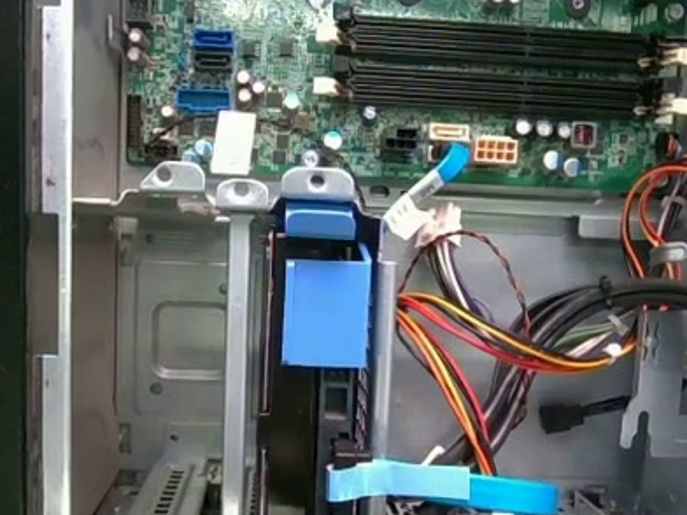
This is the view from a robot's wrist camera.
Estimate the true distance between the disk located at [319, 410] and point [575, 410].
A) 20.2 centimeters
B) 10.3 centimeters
A
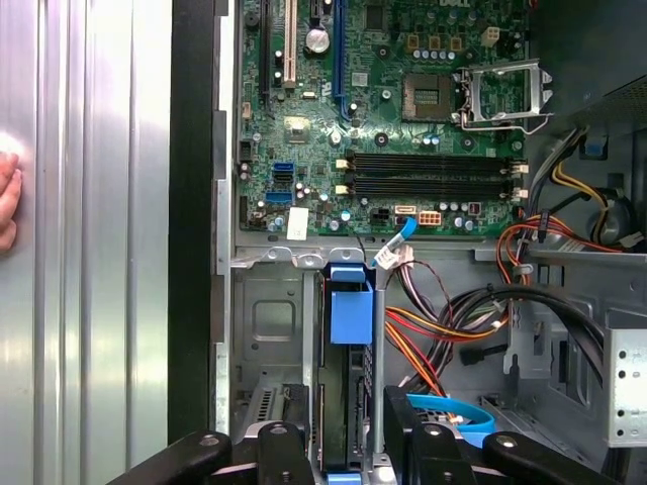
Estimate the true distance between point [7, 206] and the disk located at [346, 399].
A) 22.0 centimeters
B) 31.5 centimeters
B
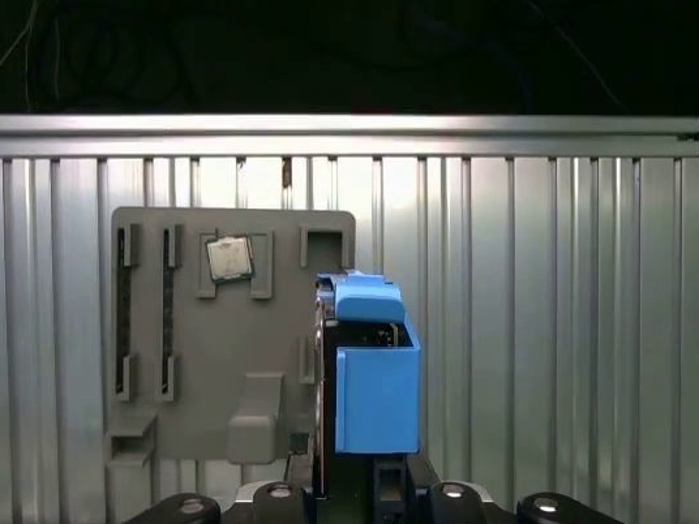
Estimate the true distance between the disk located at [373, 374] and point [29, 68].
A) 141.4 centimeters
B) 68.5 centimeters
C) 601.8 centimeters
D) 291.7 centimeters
A
